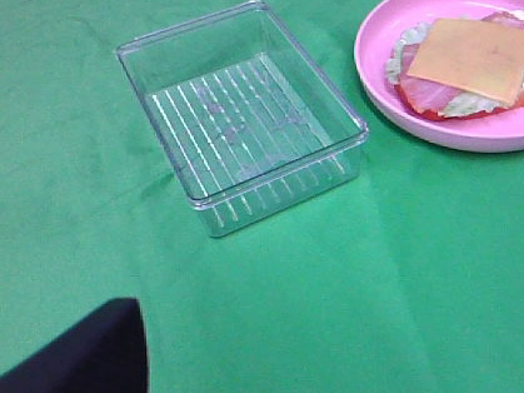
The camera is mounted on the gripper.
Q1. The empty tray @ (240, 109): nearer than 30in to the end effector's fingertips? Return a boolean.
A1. true

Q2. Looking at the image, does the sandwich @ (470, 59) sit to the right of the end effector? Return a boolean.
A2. true

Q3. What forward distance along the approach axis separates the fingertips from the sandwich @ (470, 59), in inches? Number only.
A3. 15.5

